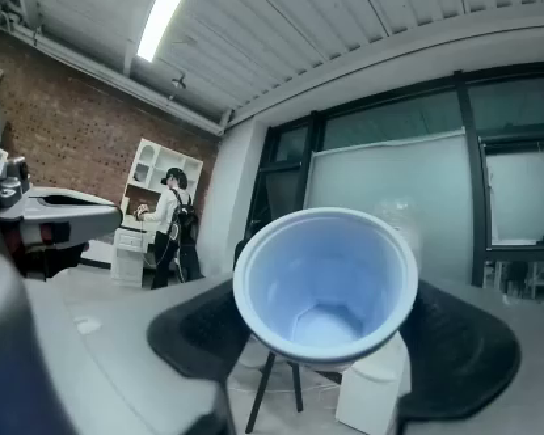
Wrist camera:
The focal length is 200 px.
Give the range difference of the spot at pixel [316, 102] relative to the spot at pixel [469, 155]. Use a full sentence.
How much farther the spot at pixel [316, 102] is than the spot at pixel [469, 155] from the camera: 1.12 m.
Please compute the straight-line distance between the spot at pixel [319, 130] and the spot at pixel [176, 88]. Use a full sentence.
A straight line from the spot at pixel [319, 130] to the spot at pixel [176, 88] would be 2.36 m long.
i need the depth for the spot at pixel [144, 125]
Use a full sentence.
The camera depth at the spot at pixel [144, 125] is 2.74 m.
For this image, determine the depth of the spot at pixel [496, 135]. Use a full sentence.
The camera sees the spot at pixel [496, 135] at a depth of 0.71 m.
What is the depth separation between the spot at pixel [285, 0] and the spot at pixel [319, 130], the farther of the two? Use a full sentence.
The range offset of the spot at pixel [319, 130] beyond the spot at pixel [285, 0] is 1.13 m.
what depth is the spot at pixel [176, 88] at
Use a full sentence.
The distance between the lens and the spot at pixel [176, 88] is 2.67 m.
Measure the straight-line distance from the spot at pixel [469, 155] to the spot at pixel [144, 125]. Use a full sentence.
Between the spot at pixel [469, 155] and the spot at pixel [144, 125], the distance is 3.97 m.
